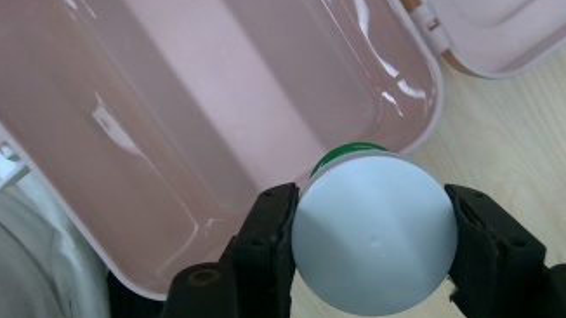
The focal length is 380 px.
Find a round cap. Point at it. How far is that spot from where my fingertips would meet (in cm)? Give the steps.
Where the fingertips would meet: pixel (366, 211), depth: about 11.2 cm
Round cap: pixel (374, 240), depth: about 8.9 cm
Forward = object depth - fingertip depth = 8.9 - 11.2 = -2.3 cm
Right of the fingertips: about 0.0 cm
Down from the fingertips: about 0.6 cm
Distance = sqrt(forward^2 + right^2 + down^2) = sqrt((-2.3)^2 + 0.0^2 + 0.6^2) = 2.4 cm
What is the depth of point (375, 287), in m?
0.090
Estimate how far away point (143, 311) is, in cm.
33.0
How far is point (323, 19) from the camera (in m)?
0.262
